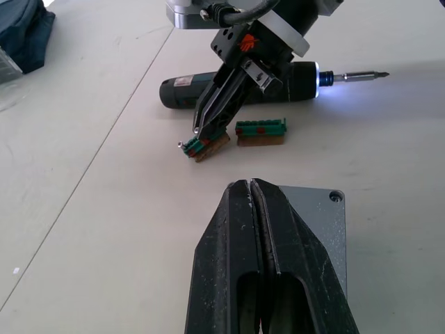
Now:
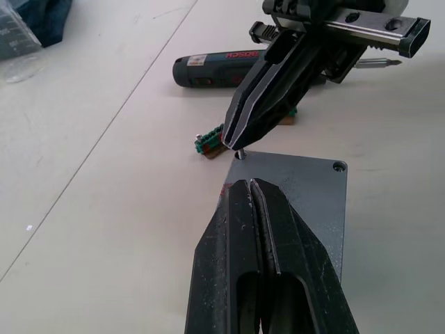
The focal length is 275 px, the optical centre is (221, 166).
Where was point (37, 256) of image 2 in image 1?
[25, 301]
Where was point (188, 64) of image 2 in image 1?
[175, 85]
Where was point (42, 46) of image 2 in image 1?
[23, 72]
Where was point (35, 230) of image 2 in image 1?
[23, 272]
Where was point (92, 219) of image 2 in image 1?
[83, 256]
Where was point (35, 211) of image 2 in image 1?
[22, 251]
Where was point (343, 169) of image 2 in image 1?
[341, 198]
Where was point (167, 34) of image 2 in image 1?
[151, 54]
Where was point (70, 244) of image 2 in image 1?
[61, 285]
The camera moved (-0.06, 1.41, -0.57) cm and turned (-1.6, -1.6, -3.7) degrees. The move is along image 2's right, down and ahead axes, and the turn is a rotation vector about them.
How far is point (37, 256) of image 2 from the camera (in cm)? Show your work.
Same point in image 1: (25, 301)
Lens distortion: small
Corrected for the turn = (25, 301) rotated by (1.6, 1.6, 3.7) degrees = (31, 277)
Parallax in y = 277 − 256 = 21 px
Pixels from centre = 277 − 166 = 111 px
Depth = (focal length × move down − pixels from centre × move ahead) / parallax = (275 × 1.41 − 111 × (-0.57)) / 21 = (387.75 − (-63.27)) / 21 = 451.02 / 21 = 21.5 cm
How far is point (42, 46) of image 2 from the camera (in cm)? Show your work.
Same point in image 1: (23, 72)
Lens distortion: small
Corrected for the turn = (23, 72) rotated by (1.6, 1.6, 3.7) degrees = (39, 53)
Parallax in y = 53 − 46 = 7 px, too small to triangulate
Estimated depth ≈ 46.1 cm
